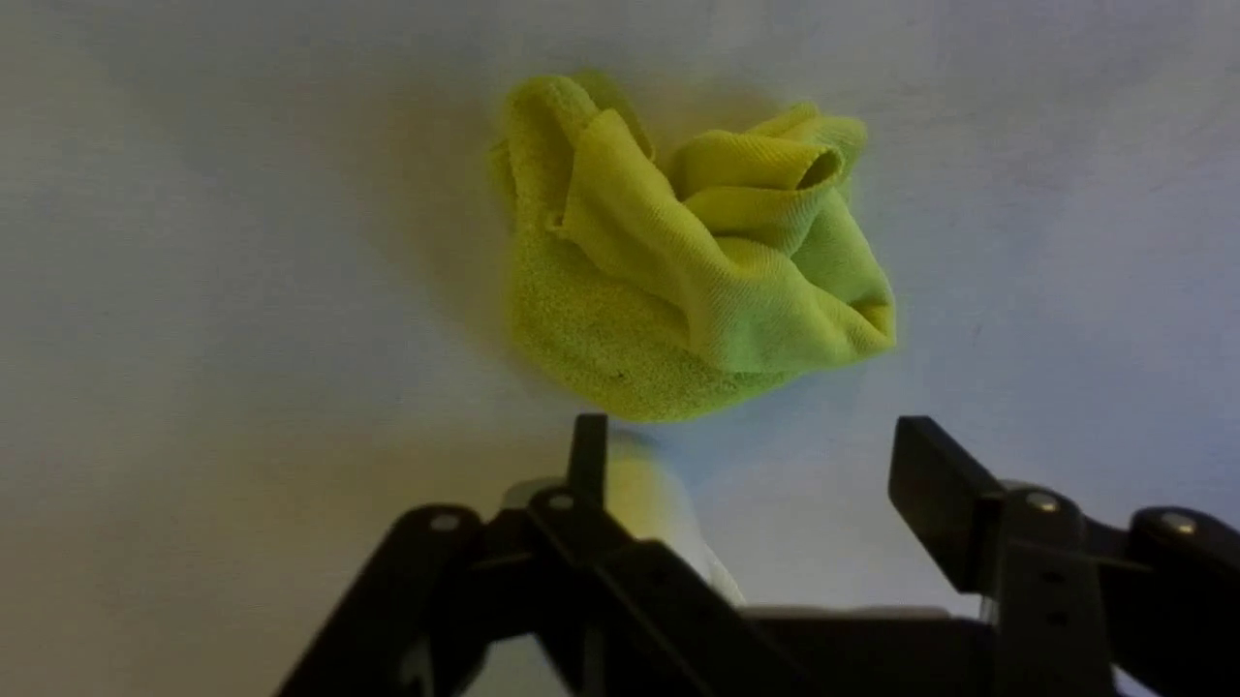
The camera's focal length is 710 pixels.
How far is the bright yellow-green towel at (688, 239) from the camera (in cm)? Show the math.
True size ≈ 14.3 cm
Opposite edges: (513, 258), (855, 222)
Size in pixels = √((855 − 513)² + (258 − 222)²) = 344 px
Distance = focal length × true size / size in pixels = 710 × 14.3 / 344 = 29.5 cm
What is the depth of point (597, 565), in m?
0.10
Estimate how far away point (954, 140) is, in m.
0.32
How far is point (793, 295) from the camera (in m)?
0.28
